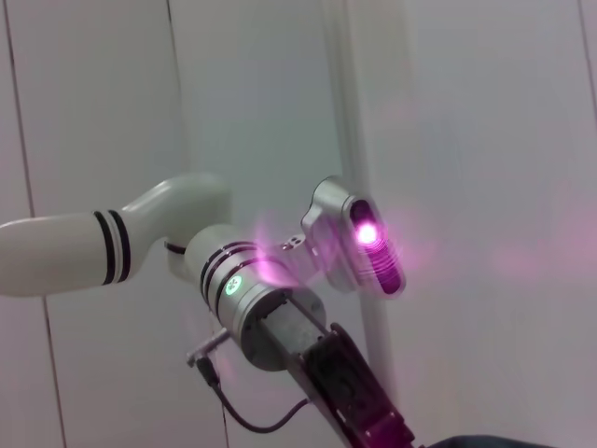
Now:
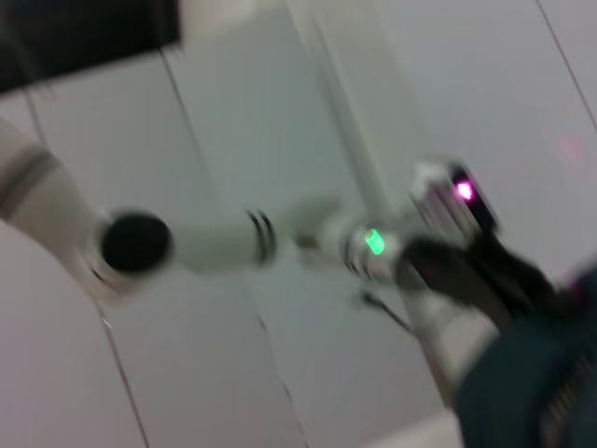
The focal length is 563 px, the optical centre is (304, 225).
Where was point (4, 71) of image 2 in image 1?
out of view
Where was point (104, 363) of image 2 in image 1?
[22, 303]
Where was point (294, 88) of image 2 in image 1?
[295, 49]
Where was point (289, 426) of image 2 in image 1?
[207, 412]
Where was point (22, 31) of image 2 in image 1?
out of view
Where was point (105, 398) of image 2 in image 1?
[17, 340]
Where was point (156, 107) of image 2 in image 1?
[137, 35]
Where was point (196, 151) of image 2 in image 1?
[171, 95]
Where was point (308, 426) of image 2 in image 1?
[227, 417]
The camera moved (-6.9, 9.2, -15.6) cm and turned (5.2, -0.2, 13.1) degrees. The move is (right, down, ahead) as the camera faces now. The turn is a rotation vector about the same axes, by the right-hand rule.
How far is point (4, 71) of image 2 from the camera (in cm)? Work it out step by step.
Match in image 1: out of view, so can't triangulate
Depth ~ 390.6 cm
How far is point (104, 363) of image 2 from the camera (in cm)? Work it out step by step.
Match in image 1: (22, 303)
Lens distortion: small
With the camera's turn undone = (22, 303) rotated by (-5.2, 0.2, -13.1) degrees = (50, 419)
Disparity in y = 419 - 363 = 56 px
Pixels from centre = 419 - 225 = 194 px
Depth = (focal length * move down - pixels from centre * move ahead) / disparity = (563 * 9.2 - 194 * (-15.6)) / 56 = (5179.6 - (-3026.4)) / 56 = 8206 / 56 = 146.5 cm
